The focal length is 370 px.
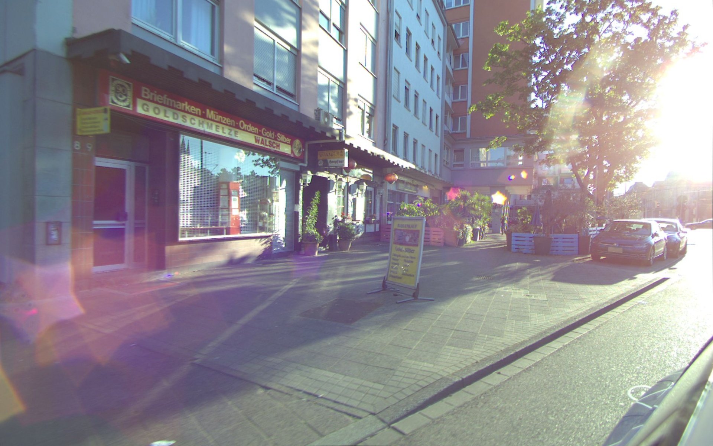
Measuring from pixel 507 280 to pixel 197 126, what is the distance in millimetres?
7735

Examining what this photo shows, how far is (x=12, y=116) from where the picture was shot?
5626 millimetres

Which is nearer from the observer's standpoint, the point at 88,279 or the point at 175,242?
the point at 88,279

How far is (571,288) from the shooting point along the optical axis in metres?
7.57

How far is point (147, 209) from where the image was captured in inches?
306

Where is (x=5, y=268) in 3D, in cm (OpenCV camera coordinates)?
(-535, 73, 569)

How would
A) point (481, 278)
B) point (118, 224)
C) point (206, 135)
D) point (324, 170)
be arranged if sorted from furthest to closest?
point (324, 170) → point (481, 278) → point (206, 135) → point (118, 224)

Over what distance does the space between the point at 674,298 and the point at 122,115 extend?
1061 cm

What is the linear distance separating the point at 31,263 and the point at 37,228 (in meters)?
0.53

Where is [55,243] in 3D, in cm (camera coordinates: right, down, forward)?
(-460, 37, 573)

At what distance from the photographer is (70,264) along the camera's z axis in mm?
5865

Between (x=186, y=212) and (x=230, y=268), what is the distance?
61.9 inches

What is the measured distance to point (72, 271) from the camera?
5910mm

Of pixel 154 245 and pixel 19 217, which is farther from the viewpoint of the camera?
pixel 154 245

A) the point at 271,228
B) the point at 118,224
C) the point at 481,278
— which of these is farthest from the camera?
the point at 271,228

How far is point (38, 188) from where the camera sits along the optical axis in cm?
551

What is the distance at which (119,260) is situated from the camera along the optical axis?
23.7ft

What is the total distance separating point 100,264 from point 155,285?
1343mm

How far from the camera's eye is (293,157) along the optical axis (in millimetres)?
11176

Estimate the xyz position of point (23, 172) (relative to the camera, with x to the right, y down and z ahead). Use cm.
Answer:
(-510, -70, 574)

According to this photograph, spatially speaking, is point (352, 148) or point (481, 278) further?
point (352, 148)

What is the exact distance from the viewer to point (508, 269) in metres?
10.2

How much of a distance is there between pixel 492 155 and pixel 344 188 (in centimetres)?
2300
